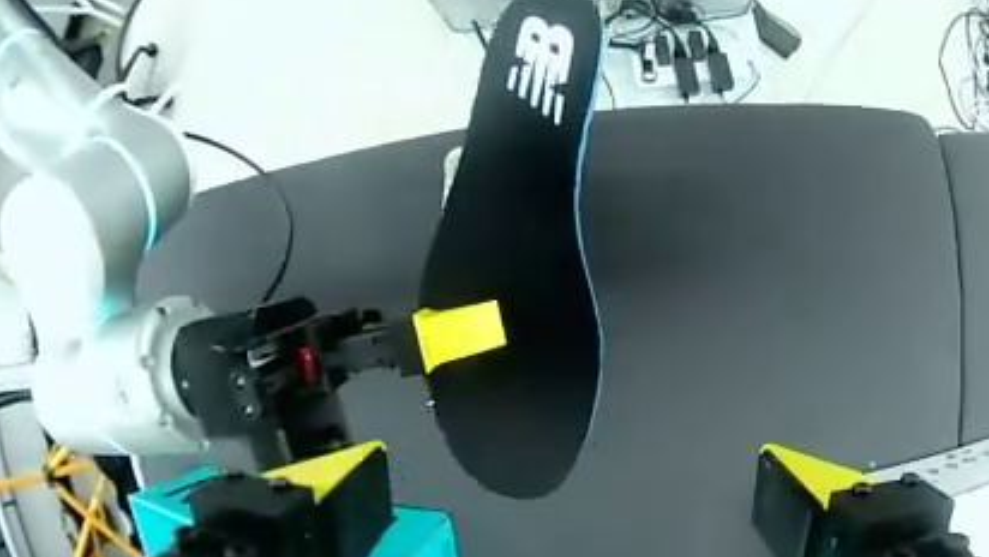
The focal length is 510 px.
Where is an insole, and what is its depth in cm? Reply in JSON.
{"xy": [514, 406], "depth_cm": 23.9}
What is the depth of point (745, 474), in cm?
46.0
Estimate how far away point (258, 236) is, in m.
0.556
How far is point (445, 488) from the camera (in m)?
0.505
